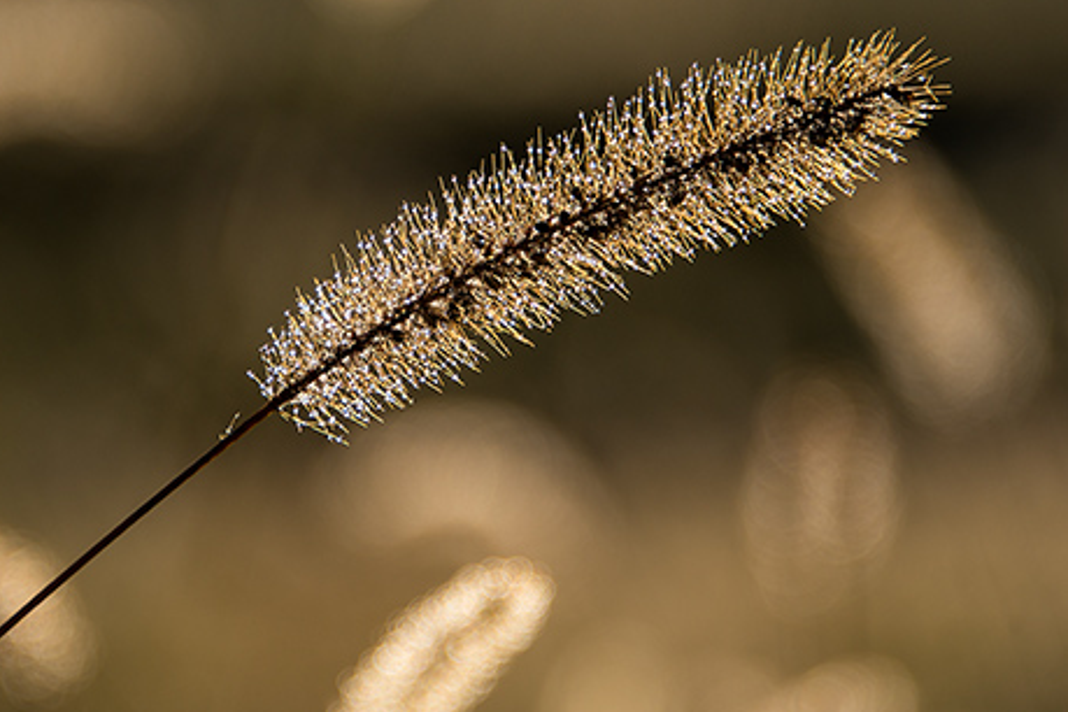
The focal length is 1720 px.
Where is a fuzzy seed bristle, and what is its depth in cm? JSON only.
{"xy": [589, 219], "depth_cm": 14.3}
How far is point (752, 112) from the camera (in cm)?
14.2
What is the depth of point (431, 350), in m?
0.141
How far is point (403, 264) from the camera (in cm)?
14.6
